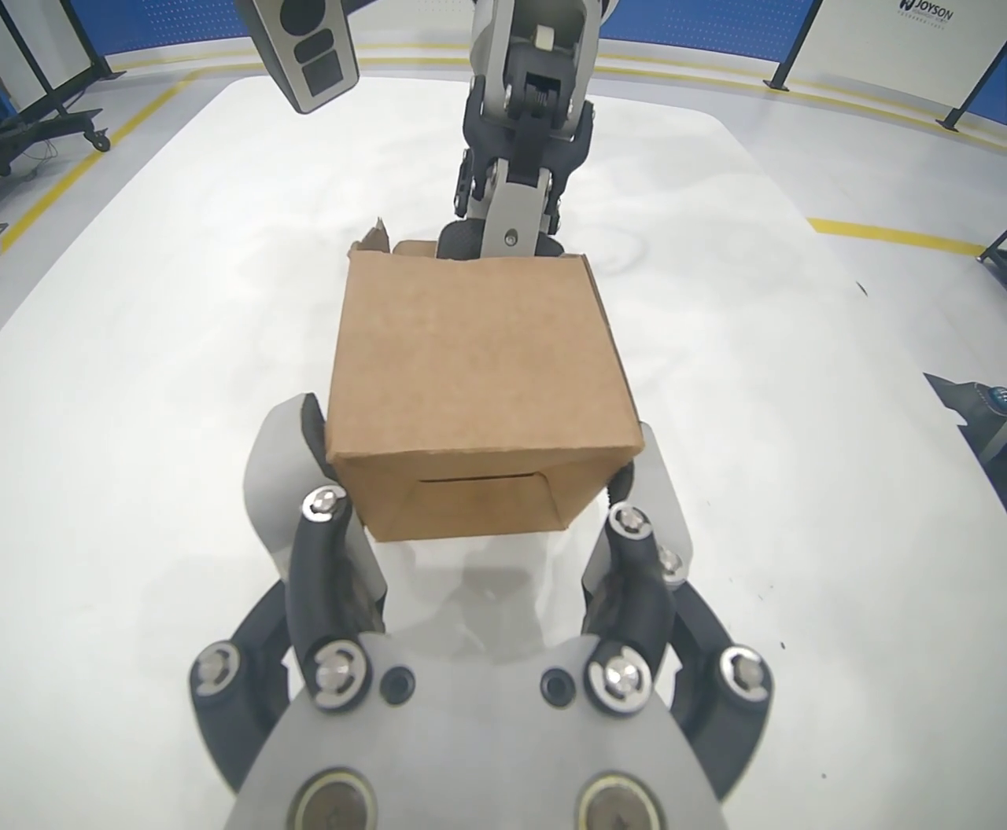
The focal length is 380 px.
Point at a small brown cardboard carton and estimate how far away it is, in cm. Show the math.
Pixel: (481, 402)
Endpoints: (333, 374), (636, 415)
Apparent span = √((636 - 333)² + (415 - 374)²) = 306 px
Real span ≈ 8.0 cm
Distance from the camera = focal length × real span / apparent span = 380 × 8.0 / 306 = 9.9 cm
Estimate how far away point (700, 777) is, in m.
0.047
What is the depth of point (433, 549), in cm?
15.5
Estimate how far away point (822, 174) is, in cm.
164.7
